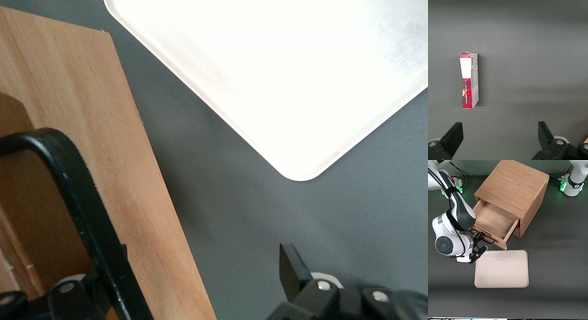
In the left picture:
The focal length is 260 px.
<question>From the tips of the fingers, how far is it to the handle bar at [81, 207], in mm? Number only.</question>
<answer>79</answer>
